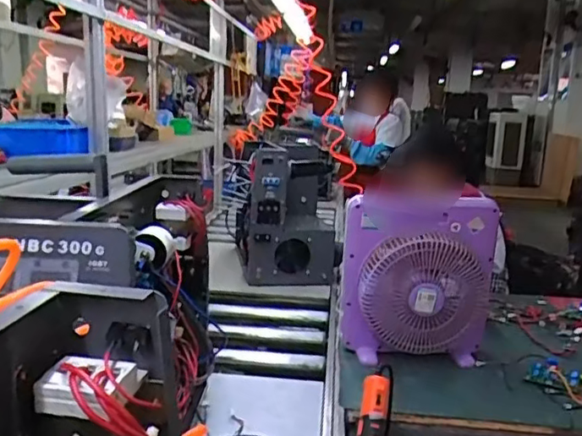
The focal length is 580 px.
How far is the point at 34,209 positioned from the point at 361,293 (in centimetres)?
65.9

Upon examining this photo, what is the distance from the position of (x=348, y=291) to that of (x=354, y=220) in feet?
0.514

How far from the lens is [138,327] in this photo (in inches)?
17.25

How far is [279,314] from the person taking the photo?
5.206ft

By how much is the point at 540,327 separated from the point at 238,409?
80.1 centimetres

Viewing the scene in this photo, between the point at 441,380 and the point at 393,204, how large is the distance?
0.370m

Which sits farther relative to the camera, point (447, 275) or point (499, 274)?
point (499, 274)

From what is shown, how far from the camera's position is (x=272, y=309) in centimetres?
160.2

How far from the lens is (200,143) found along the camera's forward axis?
2507 millimetres

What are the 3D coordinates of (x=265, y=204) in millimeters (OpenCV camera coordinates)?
(-71, -36, 1607)

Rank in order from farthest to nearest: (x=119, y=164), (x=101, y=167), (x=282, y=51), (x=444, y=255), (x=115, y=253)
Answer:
1. (x=282, y=51)
2. (x=119, y=164)
3. (x=444, y=255)
4. (x=101, y=167)
5. (x=115, y=253)

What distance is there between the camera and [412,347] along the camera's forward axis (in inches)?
47.04

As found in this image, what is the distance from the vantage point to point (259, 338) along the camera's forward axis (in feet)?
4.800

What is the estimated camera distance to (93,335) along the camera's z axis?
0.445 meters

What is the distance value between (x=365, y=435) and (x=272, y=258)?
0.834 metres

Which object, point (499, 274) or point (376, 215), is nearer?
point (376, 215)

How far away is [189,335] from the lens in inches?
38.46

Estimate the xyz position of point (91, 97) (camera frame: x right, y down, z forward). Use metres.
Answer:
(-0.511, -0.309, 1.489)

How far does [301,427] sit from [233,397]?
0.144 metres

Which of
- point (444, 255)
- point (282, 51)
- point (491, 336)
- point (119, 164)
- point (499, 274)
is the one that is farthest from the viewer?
point (282, 51)

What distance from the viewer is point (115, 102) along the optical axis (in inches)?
73.19

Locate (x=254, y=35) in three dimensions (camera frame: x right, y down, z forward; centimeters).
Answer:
(-15.7, -78.1, 247.5)

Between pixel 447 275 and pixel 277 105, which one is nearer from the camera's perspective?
pixel 447 275
